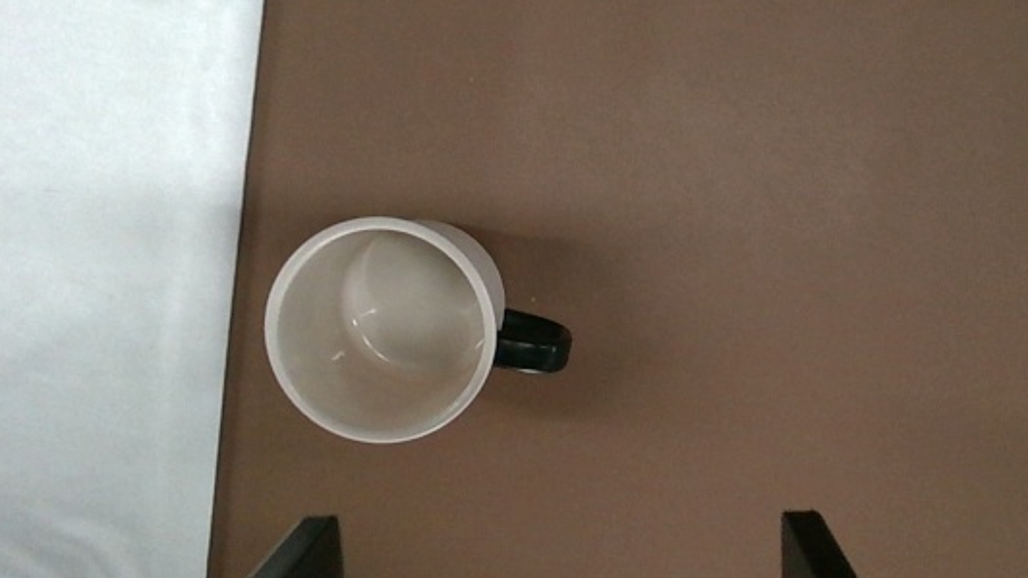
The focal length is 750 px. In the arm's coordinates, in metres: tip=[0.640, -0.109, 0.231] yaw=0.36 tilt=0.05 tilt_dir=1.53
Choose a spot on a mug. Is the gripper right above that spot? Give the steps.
Mug: at (391, 323)
Spot straight below the gripper: (579, 331)
Gap right in the picture ≈ -0.099 m
Gap up in the picture ≈ 0.005 m
Picture right, in the arm's axes = (cos(yaw), sin(yaw)) = (cos(0.36), sin(0.36)) = (0.936, 0.352)
Picture up, in the arm's axes = (-sin(yaw), cos(yaw)) = (-0.352, 0.936)
Move = gap right × picture right + gap up × picture up = -0.099 × (0.936, 0.352) + 0.005 × (-0.352, 0.936) = (-0.094, -0.030) m
Target = tip + move = (0.640, -0.109) + (-0.094, -0.030) = (0.546, -0.139) m
Length of the move = √((-0.094)² + (-0.030)²) = 0.099 m
Lined up (within 0.02 m)? 0.099 ≥ 0.02, so no
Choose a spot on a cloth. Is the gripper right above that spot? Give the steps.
Cloth: at (126, 4)
Spot straight below the gripper: (579, 331)
Gap right in the picture ≈ -0.228 m
Gap up in the picture ≈ 0.171 m
Picture right, in the arm's axes = (cos(yaw), sin(yaw)) = (cos(0.36), sin(0.36)) = (0.936, 0.352)
Picture up, in the arm's axes = (-sin(yaw), cos(yaw)) = (-0.352, 0.936)
Move = gap right × picture right + gap up × picture up = -0.228 × (0.936, 0.352) + 0.171 × (-0.352, 0.936) = (-0.274, 0.080) m
Target = tip + move = (0.640, -0.109) + (-0.274, 0.080) = (0.366, -0.029) m
Length of the move = √((-0.274)² + 0.080²) = 0.285 m
Lined up (within 0.02 m)? 0.285 ≥ 0.02, so no
